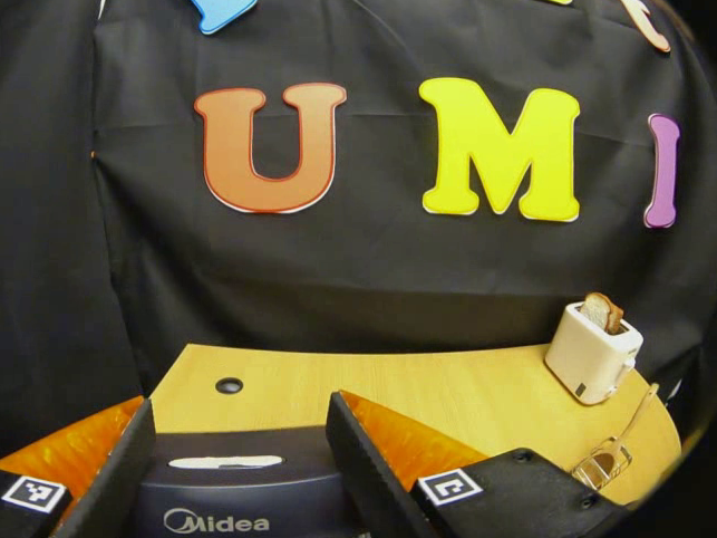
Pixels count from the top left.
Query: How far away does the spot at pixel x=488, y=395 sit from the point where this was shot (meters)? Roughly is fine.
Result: 0.62 m
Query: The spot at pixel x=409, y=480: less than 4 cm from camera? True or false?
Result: False
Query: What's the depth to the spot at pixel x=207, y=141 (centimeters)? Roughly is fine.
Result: 65 cm
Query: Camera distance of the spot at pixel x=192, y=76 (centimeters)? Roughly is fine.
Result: 62 cm
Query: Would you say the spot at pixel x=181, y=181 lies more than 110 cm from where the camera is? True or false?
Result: False
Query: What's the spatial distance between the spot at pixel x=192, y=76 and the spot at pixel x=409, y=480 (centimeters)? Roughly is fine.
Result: 86 cm
